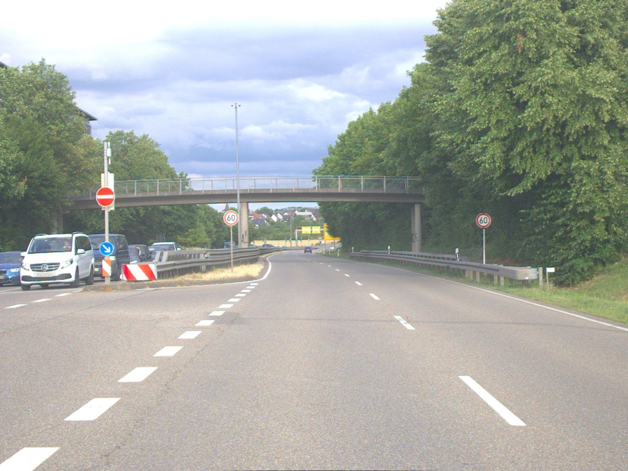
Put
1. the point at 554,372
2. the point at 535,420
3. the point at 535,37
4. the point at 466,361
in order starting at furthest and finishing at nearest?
the point at 535,37 > the point at 466,361 > the point at 554,372 > the point at 535,420

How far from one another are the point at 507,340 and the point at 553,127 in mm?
25526

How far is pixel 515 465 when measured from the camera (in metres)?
9.19

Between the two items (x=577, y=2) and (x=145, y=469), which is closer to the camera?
(x=145, y=469)

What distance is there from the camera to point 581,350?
1872 cm

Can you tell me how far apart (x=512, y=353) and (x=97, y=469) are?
10006 mm

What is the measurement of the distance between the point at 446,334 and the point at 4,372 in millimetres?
8254

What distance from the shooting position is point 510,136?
150 feet

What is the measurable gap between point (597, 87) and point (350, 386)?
103 ft

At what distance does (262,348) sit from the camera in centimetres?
1866

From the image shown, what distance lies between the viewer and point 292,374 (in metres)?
15.1

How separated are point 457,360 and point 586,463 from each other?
25.2 feet

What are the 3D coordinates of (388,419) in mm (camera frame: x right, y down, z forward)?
(640, 1567, 11527)

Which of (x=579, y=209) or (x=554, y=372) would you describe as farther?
(x=579, y=209)

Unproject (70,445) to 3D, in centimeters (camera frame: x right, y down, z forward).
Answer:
(-182, 156, 1006)

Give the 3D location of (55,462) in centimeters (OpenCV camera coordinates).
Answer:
(-177, 155, 923)

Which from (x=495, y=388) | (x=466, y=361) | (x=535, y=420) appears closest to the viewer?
(x=535, y=420)

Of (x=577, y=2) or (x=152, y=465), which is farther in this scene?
(x=577, y=2)

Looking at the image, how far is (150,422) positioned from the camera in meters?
11.4

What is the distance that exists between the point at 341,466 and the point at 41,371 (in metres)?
7.24

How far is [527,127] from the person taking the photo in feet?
151

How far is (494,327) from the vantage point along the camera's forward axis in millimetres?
23270

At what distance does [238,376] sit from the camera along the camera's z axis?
15.0 metres
